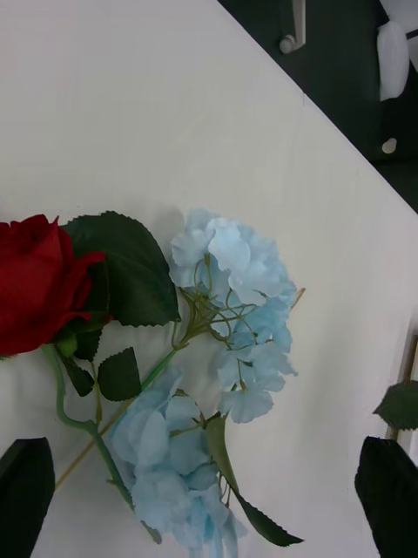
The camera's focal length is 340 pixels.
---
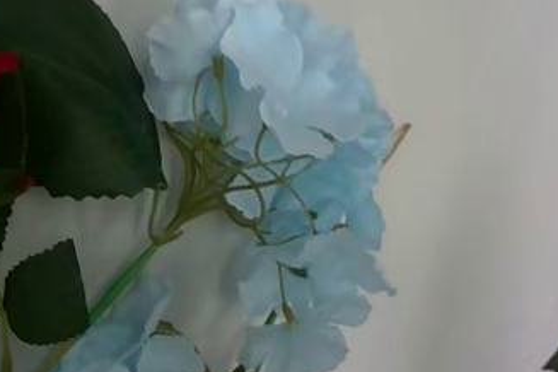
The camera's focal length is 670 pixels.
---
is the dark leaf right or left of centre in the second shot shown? left
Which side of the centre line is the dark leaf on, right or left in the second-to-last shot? left
